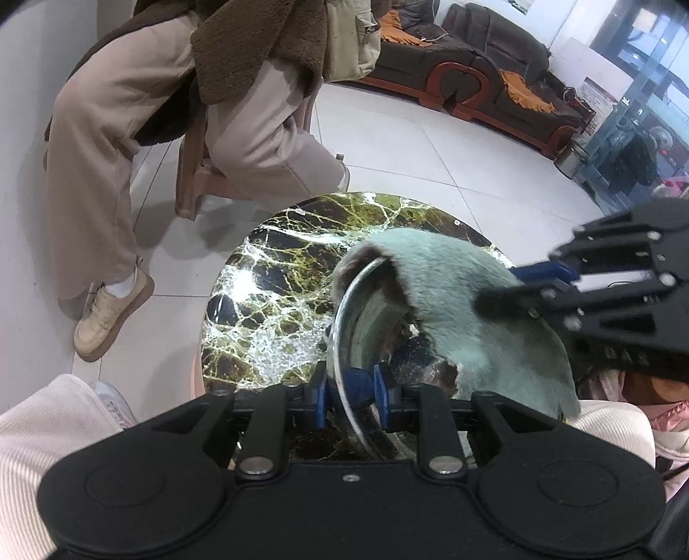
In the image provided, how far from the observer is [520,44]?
1.595 m

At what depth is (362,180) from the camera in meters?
1.186

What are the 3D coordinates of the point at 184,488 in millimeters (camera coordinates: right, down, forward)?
(-34, 39, 50)

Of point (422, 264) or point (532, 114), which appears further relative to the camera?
point (532, 114)

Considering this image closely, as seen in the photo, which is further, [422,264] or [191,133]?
[191,133]

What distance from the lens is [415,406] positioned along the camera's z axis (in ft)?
0.337

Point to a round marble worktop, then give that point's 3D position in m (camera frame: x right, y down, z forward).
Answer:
(267, 302), at (-0.056, 0.005, 0.208)

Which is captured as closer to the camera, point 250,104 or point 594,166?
point 250,104

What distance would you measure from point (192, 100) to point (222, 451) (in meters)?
0.691

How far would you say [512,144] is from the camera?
201.9 centimetres

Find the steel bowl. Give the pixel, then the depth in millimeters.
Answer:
[358, 310], 154 millimeters

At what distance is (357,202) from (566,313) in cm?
20.8

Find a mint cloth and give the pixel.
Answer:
[452, 302]

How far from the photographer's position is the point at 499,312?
162 mm

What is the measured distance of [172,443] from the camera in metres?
0.063

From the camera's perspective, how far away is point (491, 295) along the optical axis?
161mm

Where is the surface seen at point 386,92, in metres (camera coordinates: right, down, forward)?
(0.227, -1.336, 1.837)

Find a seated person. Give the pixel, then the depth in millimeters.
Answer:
[172,108], 511 millimeters

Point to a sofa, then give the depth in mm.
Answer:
(495,73), 1545 mm

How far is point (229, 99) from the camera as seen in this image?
1.390 feet

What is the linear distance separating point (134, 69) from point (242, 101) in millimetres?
212

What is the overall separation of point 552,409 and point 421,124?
1.870 m
